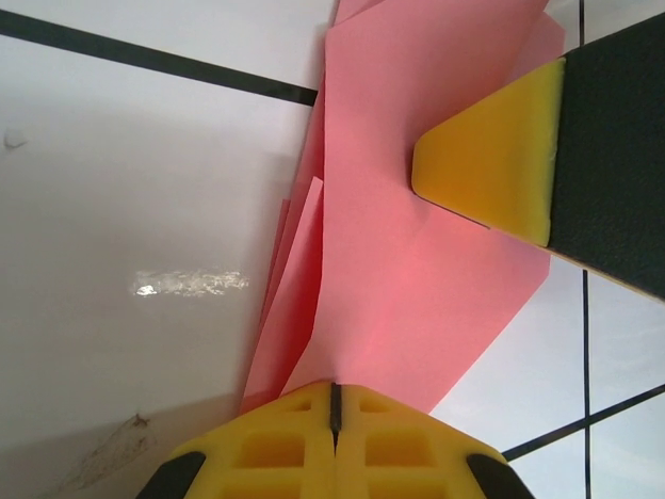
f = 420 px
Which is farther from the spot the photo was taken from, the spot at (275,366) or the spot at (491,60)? The spot at (491,60).
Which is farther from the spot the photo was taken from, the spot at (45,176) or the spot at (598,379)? The spot at (598,379).
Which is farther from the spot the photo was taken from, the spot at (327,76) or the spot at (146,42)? The spot at (327,76).
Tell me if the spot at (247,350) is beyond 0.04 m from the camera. Yes.
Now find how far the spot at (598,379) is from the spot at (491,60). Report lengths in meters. Around 0.131 m.
